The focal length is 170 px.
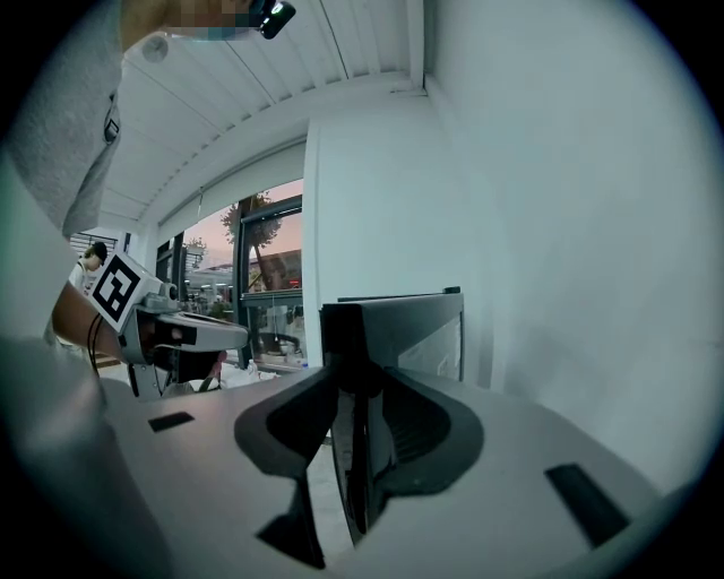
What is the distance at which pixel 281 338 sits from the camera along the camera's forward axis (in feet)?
4.718

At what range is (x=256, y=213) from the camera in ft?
4.630

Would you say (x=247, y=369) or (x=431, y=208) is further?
(x=247, y=369)

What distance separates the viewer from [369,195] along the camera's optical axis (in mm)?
936

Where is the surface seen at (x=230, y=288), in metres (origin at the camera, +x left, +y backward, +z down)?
(1.400, -1.537, 0.012)

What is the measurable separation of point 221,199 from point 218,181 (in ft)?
1.116

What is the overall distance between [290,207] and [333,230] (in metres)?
0.677

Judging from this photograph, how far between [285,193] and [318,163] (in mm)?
513

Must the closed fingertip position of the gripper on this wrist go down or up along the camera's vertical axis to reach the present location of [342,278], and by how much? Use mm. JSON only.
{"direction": "up", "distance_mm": 104}

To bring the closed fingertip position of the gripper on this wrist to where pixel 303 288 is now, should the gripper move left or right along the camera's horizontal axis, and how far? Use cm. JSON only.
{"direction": "left", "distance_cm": 34.9}

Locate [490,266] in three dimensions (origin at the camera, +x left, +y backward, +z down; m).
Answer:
(-0.604, -0.699, -0.102)

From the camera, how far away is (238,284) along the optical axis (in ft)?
4.644

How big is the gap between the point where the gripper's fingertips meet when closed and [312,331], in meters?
0.932

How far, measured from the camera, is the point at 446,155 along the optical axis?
833mm

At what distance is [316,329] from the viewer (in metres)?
0.964

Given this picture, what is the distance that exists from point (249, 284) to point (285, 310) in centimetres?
50.0

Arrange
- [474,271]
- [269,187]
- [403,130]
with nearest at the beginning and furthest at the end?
[474,271] < [403,130] < [269,187]

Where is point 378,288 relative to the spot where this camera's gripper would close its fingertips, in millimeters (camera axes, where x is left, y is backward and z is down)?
(-88, -797, -47)

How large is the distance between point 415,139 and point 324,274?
1.059m

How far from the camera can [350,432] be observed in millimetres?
106

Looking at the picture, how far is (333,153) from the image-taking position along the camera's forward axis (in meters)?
1.007

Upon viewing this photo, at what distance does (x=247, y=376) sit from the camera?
4.093 feet

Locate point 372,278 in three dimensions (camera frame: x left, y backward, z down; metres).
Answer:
(-0.052, -0.913, -0.048)

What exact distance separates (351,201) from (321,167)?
1.255 feet

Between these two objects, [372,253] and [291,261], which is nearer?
[372,253]

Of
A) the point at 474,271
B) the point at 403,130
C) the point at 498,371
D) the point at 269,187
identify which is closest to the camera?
the point at 498,371

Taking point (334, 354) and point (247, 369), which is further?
point (247, 369)
